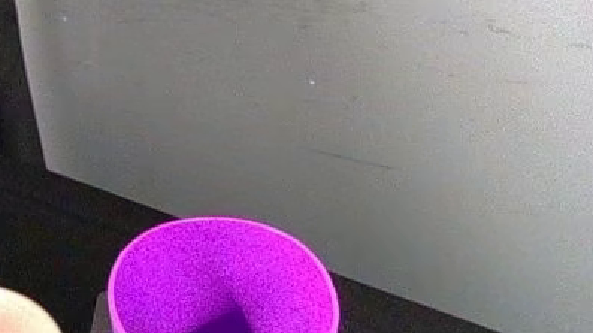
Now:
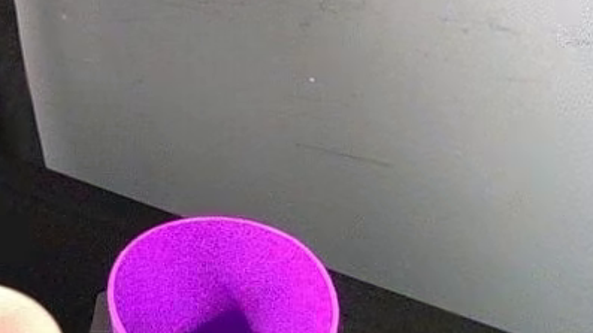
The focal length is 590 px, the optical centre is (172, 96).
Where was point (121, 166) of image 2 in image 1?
[121, 167]
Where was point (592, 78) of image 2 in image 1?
[591, 81]
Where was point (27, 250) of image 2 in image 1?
[27, 251]
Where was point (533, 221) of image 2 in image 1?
[533, 224]
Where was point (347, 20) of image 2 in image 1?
[347, 22]
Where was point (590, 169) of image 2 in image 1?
[589, 172]
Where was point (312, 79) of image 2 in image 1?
[312, 82]
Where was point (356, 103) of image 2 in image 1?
[355, 105]
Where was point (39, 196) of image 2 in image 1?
[39, 197]
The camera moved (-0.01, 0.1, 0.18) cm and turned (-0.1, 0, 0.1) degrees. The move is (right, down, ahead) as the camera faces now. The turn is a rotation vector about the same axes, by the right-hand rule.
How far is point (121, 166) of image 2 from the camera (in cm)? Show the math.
Match in image 1: (121, 167)
Lens distortion: small
With the camera's turn undone = (121, 167) rotated by (0.1, 0, -0.1) degrees = (121, 166)
Parallax in x = 121 - 121 = 0 px, too small to triangulate
Estimated depth ≈ 96.2 cm
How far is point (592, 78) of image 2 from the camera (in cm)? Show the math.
Match in image 1: (591, 81)
Lens distortion: small
With the camera's turn undone = (591, 81) rotated by (0.1, 0, -0.1) degrees = (591, 79)
Parallax in x = 591 - 592 = -1 px, too small to triangulate
Estimated depth ≈ 56.6 cm
